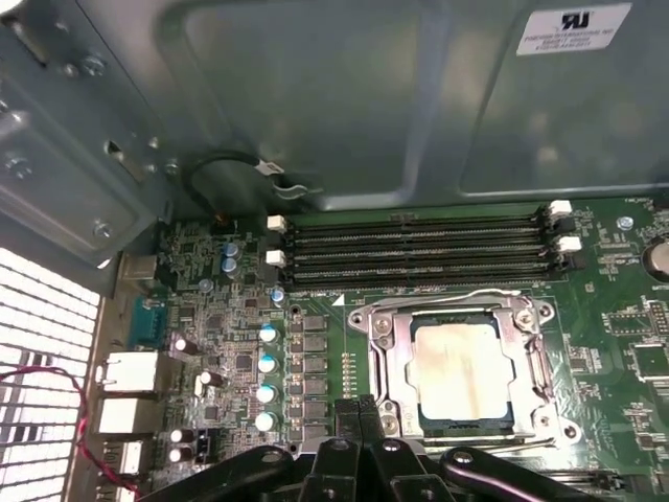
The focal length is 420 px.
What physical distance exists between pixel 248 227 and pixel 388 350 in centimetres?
10.5

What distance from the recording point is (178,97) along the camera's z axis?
0.157 meters

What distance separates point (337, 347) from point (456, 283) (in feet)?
0.229

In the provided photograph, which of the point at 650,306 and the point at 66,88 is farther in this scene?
the point at 650,306

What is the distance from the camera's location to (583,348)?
0.653 ft

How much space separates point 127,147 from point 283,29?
3.11 inches

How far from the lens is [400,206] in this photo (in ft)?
0.772

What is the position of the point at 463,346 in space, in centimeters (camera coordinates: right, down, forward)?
(6.2, 4.3, 19.6)

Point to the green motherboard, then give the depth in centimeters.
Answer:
[241,335], 21.5 centimeters

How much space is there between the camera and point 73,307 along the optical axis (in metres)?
0.171

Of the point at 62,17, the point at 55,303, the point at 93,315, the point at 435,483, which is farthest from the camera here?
the point at 93,315

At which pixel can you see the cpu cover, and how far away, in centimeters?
(388, 350), 20.1 centimeters

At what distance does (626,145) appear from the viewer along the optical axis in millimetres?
189

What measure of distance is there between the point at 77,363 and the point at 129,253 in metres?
0.060

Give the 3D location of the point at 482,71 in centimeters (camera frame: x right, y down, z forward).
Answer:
(5.4, -6.6, 14.8)

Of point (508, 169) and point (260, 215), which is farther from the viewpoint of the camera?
point (260, 215)

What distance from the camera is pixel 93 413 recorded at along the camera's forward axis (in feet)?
0.580

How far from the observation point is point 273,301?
22.0 cm

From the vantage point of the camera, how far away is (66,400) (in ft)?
0.539
